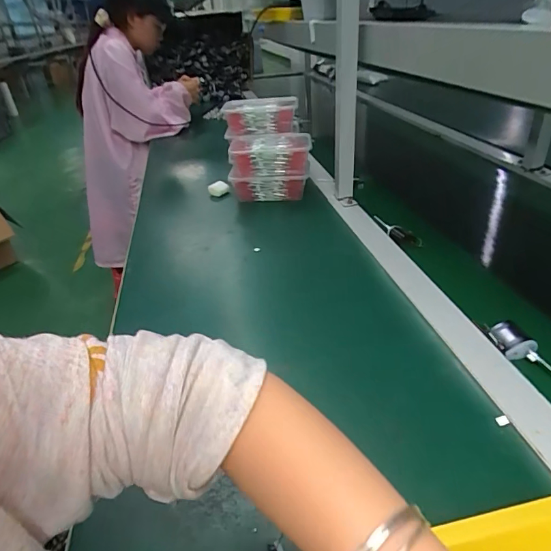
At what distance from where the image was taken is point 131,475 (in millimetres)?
220

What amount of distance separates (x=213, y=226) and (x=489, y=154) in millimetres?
827

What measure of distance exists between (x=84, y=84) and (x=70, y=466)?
1.283m

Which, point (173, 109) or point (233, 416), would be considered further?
point (173, 109)

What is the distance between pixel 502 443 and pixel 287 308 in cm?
51.3

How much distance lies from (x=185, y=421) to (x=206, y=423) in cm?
1.1

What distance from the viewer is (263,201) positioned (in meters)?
0.840

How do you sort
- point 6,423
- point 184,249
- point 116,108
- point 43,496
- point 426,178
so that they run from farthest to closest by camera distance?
point 426,178
point 116,108
point 184,249
point 43,496
point 6,423

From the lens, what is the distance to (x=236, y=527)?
12.85 inches

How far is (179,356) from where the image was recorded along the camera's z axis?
9.41 inches

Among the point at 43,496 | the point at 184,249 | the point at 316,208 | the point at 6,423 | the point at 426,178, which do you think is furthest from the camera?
the point at 426,178

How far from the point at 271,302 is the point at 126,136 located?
2.529ft

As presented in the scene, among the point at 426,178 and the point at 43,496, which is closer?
the point at 43,496

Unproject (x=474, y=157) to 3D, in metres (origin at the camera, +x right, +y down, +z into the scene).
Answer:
(0.588, -0.350, 1.224)

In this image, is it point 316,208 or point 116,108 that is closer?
point 316,208

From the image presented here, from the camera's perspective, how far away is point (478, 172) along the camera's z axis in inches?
51.25

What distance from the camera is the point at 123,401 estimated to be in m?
0.209

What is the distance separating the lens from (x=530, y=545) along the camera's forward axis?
28.0cm

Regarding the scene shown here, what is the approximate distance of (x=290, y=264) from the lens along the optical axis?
31.66 inches

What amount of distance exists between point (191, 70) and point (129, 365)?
1.563m

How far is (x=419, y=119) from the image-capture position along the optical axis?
1.133 meters

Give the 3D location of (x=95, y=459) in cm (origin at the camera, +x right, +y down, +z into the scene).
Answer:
(-8.9, 9.1, 20.4)

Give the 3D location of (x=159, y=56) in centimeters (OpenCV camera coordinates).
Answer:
(-41.6, -79.0, 148.9)
